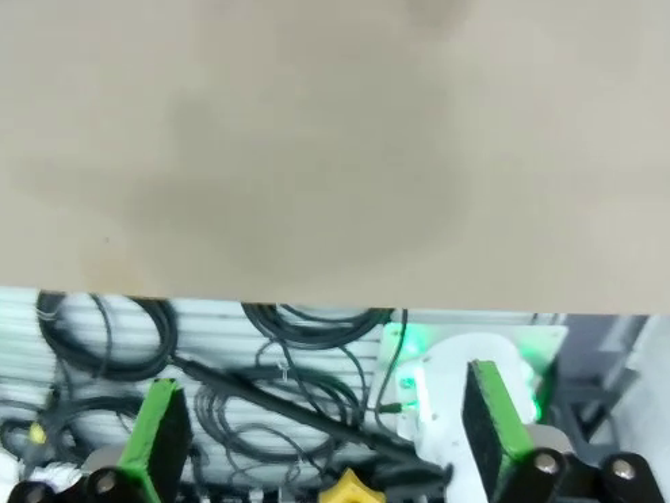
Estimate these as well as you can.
[request] I want to know how far the spot at pixel (608, 407) is from the camera.
(A) 67 cm
(B) 109 cm
(C) 179 cm
(D) 41 cm
[reply] (C) 179 cm
[request] I want to know how far the spot at pixel (429, 186) is from the camera.
(A) 52 cm
(B) 31 cm
[reply] (B) 31 cm
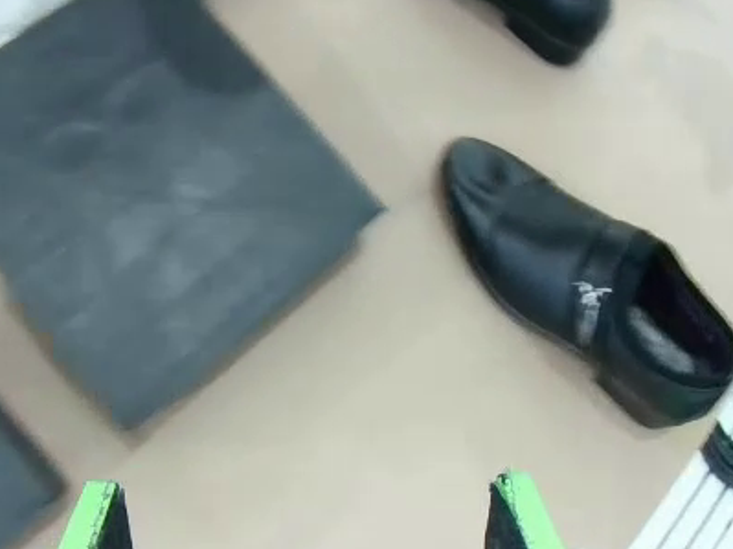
[request] I want to know how far the spot at pixel (689, 263) is from the camera.
(A) 210 cm
(B) 83 cm
(C) 52 cm
(D) 132 cm
[reply] (C) 52 cm
[request] I want to know how far the spot at pixel (15, 335) is from the camera.
(A) 20 cm
(B) 42 cm
[reply] (B) 42 cm
